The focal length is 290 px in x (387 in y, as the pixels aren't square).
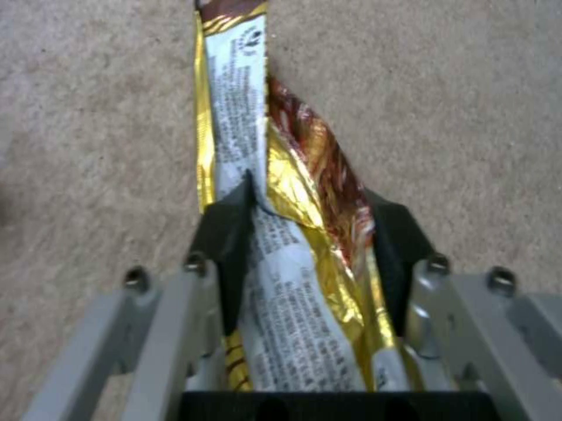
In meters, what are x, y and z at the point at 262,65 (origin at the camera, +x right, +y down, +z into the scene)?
(-0.009, -0.053, 0.137)

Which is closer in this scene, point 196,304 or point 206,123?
point 196,304

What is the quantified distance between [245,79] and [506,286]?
4.66 inches

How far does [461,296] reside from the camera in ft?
0.237

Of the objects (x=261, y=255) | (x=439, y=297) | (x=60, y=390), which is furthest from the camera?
(x=261, y=255)

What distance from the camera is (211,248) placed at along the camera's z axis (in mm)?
94

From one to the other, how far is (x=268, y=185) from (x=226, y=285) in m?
0.051

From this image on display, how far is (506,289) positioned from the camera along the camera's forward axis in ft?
0.246

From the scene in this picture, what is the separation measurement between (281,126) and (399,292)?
81 mm

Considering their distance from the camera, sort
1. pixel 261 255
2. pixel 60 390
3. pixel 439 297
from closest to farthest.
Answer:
pixel 60 390 < pixel 439 297 < pixel 261 255

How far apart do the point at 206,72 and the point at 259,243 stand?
0.072 meters

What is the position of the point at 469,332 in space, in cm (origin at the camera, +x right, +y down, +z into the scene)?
(4.4, 2.1, 6.7)

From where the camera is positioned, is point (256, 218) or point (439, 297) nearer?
point (439, 297)

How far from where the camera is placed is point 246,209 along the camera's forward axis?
116 millimetres

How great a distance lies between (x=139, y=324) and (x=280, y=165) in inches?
3.15

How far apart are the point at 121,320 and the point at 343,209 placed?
89mm

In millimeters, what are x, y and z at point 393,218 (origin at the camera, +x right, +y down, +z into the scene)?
(41, 2, 107)

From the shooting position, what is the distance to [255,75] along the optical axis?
0.137 m

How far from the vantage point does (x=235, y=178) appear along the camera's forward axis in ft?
0.440

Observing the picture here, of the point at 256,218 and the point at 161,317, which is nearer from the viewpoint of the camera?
the point at 161,317

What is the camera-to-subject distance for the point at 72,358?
62 mm

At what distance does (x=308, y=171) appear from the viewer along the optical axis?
135 millimetres

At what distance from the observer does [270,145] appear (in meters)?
0.139
